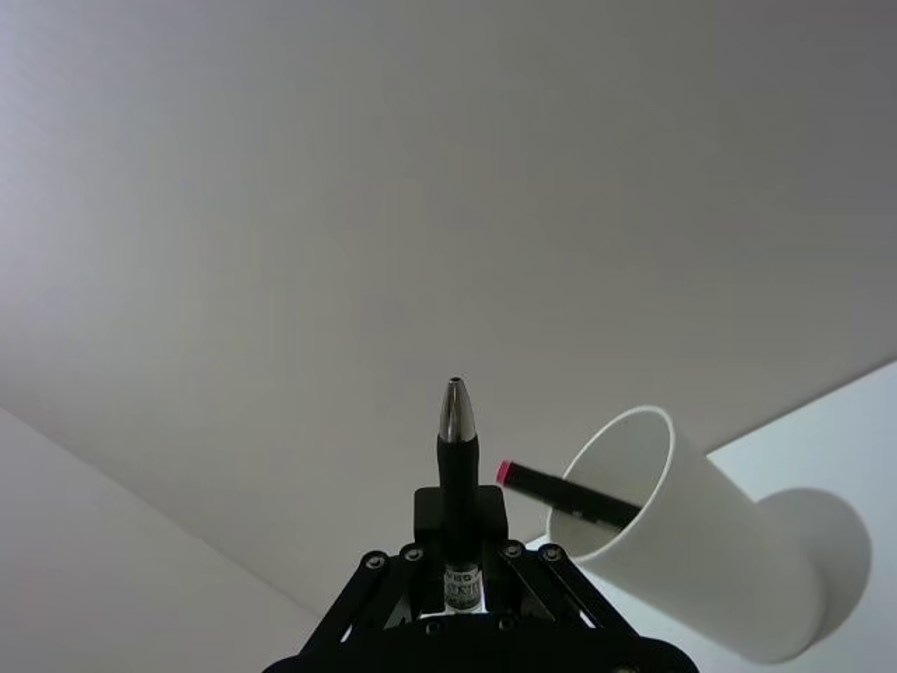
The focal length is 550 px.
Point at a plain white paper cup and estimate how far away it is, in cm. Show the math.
Location: (702, 554)
Endpoints: (643, 599), (745, 495)
Size in pixels = sqrt((745 - 643)^2 + (599 - 495)^2) = 146 px
Physical size: about 6.7 cm
Depth = focal length * physical size / size in pixels = 550 * 6.7 / 146 = 25.2 cm
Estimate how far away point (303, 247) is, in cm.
41.7
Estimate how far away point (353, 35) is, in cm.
30.8
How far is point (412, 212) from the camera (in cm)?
36.6
